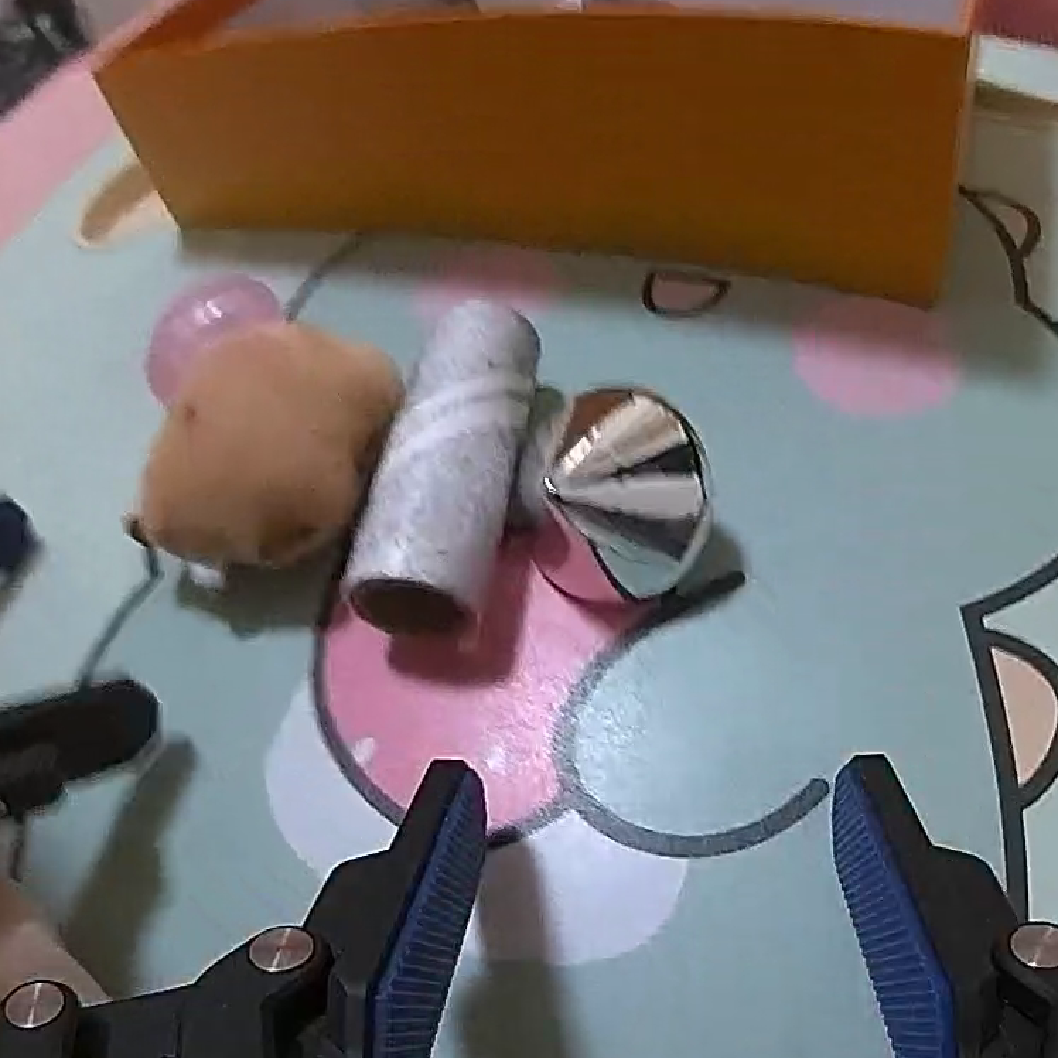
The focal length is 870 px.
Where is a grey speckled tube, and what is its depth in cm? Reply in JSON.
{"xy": [432, 522], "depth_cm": 13.4}
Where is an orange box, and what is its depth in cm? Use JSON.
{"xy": [416, 62], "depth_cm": 15.8}
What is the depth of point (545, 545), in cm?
15.1
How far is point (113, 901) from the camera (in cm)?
12.2
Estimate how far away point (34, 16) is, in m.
1.071
